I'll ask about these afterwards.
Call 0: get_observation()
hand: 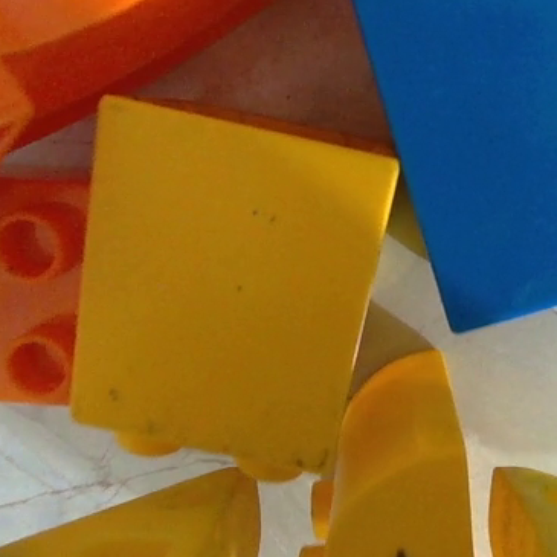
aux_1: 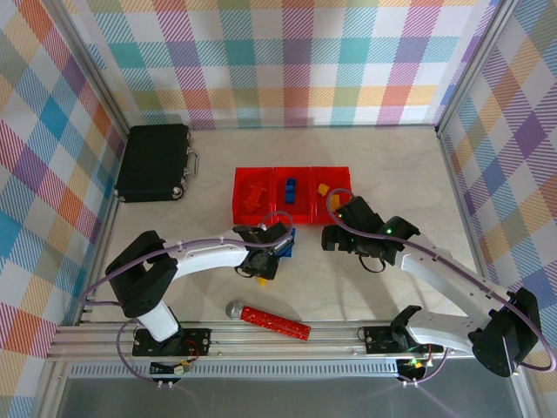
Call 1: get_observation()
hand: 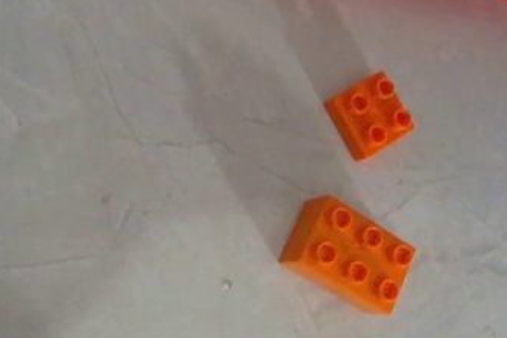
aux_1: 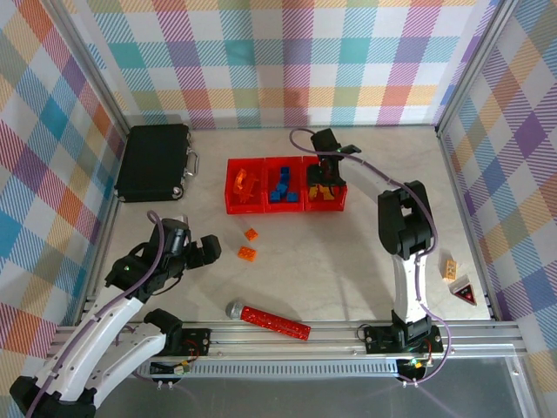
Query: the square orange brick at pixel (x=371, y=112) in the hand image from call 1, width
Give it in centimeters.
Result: 3.3
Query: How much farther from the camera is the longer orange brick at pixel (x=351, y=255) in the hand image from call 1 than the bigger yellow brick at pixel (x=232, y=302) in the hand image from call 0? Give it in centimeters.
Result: 18.2
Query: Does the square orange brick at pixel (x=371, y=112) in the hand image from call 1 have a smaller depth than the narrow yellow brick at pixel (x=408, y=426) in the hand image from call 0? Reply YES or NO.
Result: NO
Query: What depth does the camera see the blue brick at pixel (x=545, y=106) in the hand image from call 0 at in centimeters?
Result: 6.0
